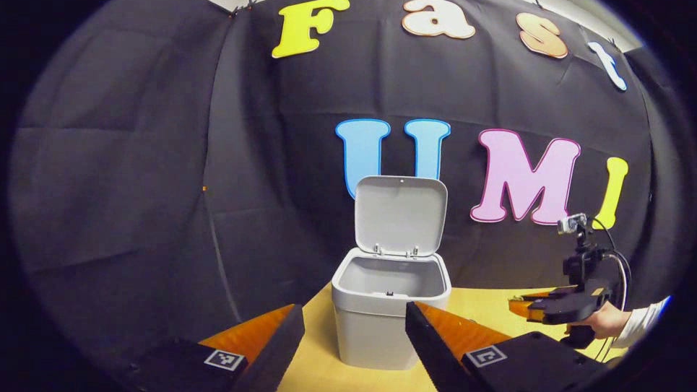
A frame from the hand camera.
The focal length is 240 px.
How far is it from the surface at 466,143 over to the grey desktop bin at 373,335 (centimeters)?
about 61 centimeters
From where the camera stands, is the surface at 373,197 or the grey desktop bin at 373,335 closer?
the grey desktop bin at 373,335
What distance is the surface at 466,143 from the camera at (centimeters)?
about 60 centimeters
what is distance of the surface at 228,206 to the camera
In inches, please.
about 31 inches
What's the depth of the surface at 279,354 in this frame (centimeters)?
about 9 centimeters
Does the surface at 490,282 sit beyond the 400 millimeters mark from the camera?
yes
